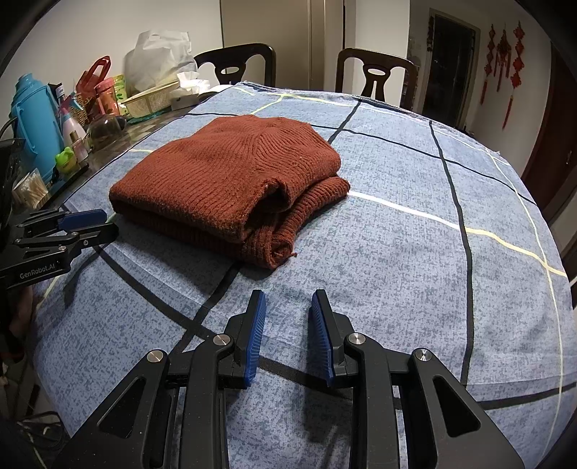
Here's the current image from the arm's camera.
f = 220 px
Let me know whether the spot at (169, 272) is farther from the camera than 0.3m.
No.

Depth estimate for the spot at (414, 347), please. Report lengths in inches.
Approximately 4.2in.

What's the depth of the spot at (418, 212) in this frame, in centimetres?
Approximately 18.4cm.

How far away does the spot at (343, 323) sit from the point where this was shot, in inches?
Approximately 3.6in.

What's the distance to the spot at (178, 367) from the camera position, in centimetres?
Approximately 6.5cm.

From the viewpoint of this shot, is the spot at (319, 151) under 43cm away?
Yes.

